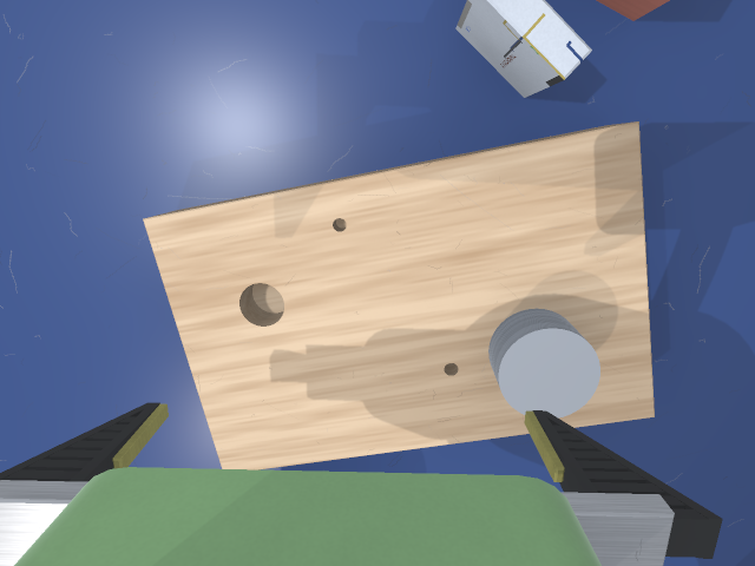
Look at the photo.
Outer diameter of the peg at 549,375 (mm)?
~35 mm

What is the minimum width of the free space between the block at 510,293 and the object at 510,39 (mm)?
~17 mm

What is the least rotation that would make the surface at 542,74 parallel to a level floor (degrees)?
~90°

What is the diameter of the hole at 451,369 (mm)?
~6 mm

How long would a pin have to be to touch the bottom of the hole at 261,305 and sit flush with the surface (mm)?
~17 mm

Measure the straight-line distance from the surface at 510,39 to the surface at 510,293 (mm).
~87 mm

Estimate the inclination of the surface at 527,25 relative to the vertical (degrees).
~89°

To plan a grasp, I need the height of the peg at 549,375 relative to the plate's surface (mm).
~21 mm

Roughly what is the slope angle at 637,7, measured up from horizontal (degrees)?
~90°

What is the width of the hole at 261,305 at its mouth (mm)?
~18 mm

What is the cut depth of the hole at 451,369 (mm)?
~11 mm

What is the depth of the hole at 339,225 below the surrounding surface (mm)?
~9 mm

